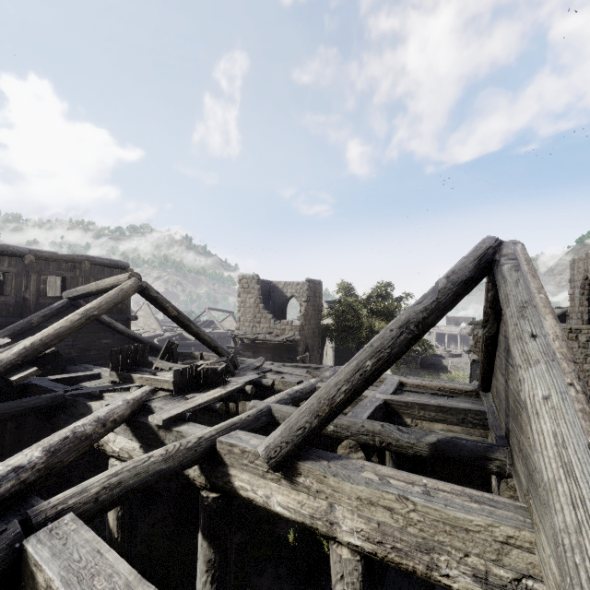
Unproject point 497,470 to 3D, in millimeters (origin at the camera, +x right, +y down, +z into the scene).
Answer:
(2953, 2563, 4305)

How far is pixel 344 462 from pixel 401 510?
34.2 inches

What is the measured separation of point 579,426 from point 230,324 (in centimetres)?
4663

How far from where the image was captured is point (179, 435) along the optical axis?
16.8 ft

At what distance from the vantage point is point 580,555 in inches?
59.9

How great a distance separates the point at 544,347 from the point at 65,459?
5.51 meters

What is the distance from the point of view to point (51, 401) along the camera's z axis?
22.3 feet

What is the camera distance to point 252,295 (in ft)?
84.1

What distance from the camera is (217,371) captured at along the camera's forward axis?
7473mm

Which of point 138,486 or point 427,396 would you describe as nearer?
point 138,486

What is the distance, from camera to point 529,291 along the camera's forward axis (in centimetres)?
332

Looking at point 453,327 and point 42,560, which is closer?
point 42,560

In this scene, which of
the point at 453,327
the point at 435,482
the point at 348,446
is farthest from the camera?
the point at 453,327

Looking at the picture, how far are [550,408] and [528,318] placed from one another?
1125mm

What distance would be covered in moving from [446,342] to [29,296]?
6553 cm

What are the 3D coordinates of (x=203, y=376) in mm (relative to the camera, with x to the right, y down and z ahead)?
(-2243, 1995, 7215)

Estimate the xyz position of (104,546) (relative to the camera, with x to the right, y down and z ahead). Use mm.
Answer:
(-1666, 2199, 2582)

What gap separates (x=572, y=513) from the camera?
1656 mm

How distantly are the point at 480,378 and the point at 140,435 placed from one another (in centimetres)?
790

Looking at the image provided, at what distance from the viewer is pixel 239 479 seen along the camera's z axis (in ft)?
14.6

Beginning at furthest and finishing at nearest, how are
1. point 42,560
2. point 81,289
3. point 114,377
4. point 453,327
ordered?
1. point 453,327
2. point 81,289
3. point 114,377
4. point 42,560

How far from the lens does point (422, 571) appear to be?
10.3ft

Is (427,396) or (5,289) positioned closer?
(427,396)
